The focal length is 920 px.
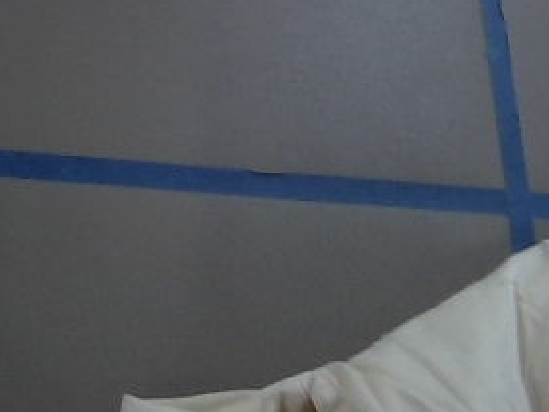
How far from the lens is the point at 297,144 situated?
0.334 m

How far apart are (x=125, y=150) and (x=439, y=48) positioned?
0.132 m

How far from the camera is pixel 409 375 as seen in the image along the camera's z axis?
0.297 meters

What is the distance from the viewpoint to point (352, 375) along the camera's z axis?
29.3cm

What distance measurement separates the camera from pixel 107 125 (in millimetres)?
319

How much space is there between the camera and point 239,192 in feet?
1.060

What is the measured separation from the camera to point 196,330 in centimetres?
30.2

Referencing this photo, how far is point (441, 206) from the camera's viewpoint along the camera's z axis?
0.340 m

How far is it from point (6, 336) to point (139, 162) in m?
0.074

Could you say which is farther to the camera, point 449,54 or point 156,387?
point 449,54

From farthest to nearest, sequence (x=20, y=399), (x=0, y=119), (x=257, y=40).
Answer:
1. (x=257, y=40)
2. (x=0, y=119)
3. (x=20, y=399)

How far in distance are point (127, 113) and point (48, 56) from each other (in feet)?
0.116

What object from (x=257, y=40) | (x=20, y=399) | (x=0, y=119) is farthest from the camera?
(x=257, y=40)

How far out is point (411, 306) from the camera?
323mm

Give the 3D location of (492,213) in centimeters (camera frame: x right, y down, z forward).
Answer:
(8.0, 0.3, 34.4)

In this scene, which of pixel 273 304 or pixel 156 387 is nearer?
pixel 156 387

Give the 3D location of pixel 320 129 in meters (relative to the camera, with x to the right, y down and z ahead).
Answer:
(0.017, -0.028, 0.339)

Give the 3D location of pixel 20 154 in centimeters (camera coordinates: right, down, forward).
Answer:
(-8.6, -1.7, 30.8)

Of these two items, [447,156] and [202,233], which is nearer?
[202,233]

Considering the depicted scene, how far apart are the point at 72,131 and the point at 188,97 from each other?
4.4 centimetres

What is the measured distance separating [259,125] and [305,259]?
0.171 ft

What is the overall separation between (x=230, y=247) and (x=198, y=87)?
61 millimetres

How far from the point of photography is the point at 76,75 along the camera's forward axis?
32.2 centimetres
